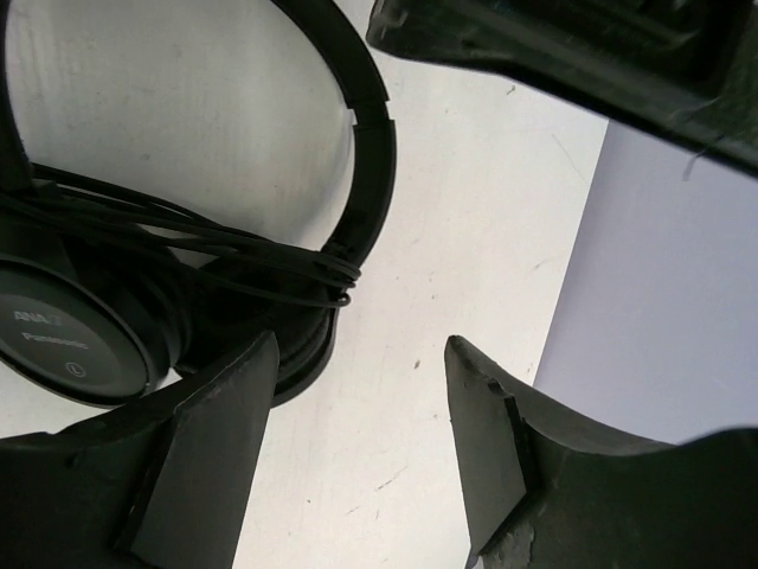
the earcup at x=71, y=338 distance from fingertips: 9 centimeters
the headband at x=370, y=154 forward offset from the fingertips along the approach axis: 12 centimeters
